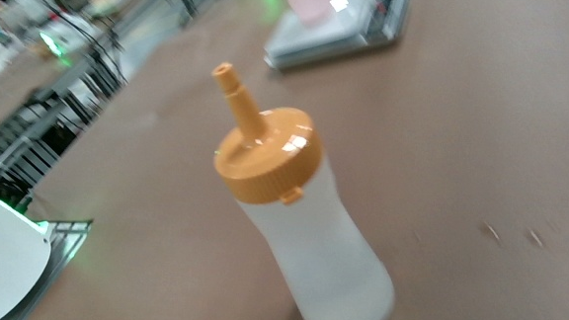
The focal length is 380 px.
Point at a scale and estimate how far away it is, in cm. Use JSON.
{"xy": [367, 20], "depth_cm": 53.3}
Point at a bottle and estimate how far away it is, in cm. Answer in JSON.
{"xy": [271, 161], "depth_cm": 16.3}
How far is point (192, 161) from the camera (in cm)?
52.7
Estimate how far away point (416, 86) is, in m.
0.42
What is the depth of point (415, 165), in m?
0.35
